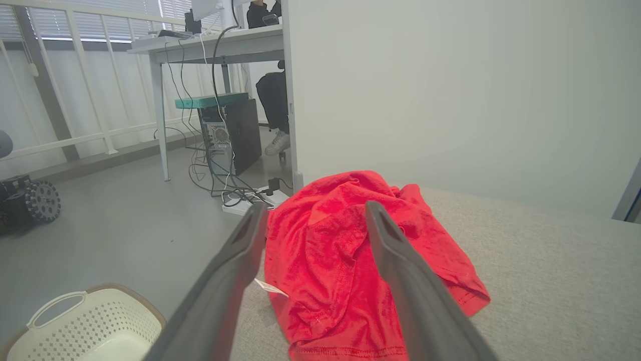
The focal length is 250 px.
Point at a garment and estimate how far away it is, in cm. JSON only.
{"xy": [270, 85], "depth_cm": 151.1}
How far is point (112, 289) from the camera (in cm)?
49.6
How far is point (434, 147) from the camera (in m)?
0.74
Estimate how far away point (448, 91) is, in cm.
67.0
